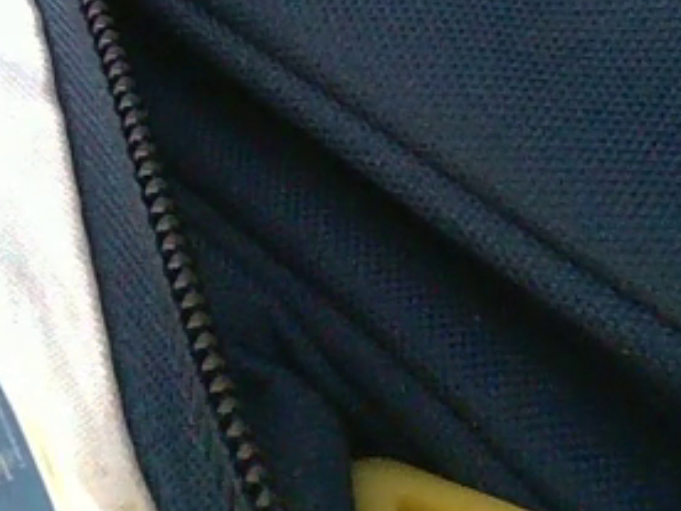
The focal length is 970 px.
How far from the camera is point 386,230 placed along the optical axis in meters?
0.109

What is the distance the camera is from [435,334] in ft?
0.344

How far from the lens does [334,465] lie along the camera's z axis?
0.266 ft

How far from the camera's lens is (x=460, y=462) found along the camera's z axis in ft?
0.336

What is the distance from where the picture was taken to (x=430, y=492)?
0.084 meters

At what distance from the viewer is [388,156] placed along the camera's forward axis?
0.106 meters

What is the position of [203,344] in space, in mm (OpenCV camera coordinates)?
(-10, 6, 72)

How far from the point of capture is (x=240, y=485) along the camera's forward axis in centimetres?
6.8

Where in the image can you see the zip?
(144, 230)

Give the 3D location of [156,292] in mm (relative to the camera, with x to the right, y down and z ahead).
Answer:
(-14, 3, 74)

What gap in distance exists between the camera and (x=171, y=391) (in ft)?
0.238
